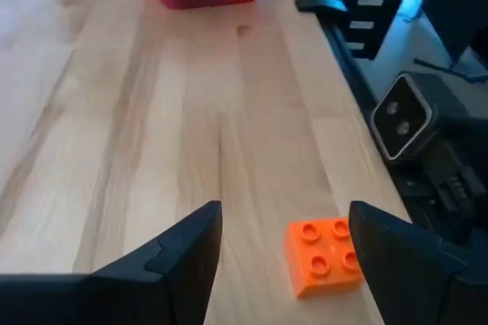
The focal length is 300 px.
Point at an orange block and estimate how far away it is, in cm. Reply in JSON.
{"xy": [321, 258], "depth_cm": 13.7}
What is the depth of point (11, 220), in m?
0.151
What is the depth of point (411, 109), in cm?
17.7
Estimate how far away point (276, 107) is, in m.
0.231
